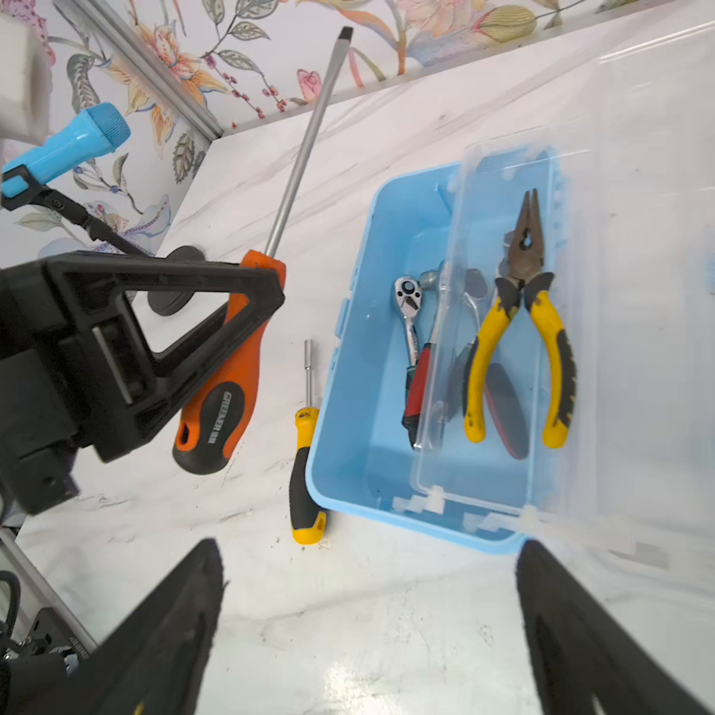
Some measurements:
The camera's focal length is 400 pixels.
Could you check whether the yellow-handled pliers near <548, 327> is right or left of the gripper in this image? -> right
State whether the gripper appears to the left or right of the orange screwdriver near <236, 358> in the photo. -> right
